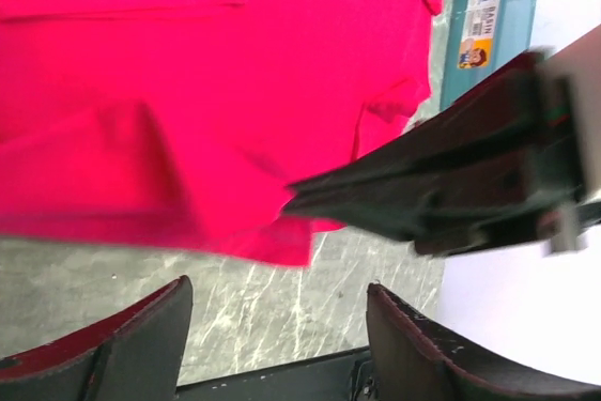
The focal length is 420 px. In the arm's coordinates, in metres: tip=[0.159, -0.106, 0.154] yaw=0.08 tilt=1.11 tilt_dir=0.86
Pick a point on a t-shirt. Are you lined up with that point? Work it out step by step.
T-shirt: pixel (150, 113)
Going straight down, the gripper lands at: (75, 240)
Gap right in the picture ≈ -0.001 m
Gap up in the picture ≈ 0.063 m
Picture right, in the arm's axes = (cos(yaw), sin(yaw)) = (cos(0.08), sin(0.08)) = (0.997, 0.080)
Picture up, in the arm's axes = (-sin(yaw), cos(yaw)) = (-0.080, 0.997)
Move = gap right × picture right + gap up × picture up = -0.001 × (0.997, 0.080) + 0.063 × (-0.080, 0.997) = (-0.006, 0.063) m
New position = tip + move = (0.159, -0.106) + (-0.006, 0.063) = (0.153, -0.043) m
Distance to move = √((-0.006)² + 0.063²) = 0.063 m
Lined up (within 0.02 m)? 0.063 ≥ 0.02, so no
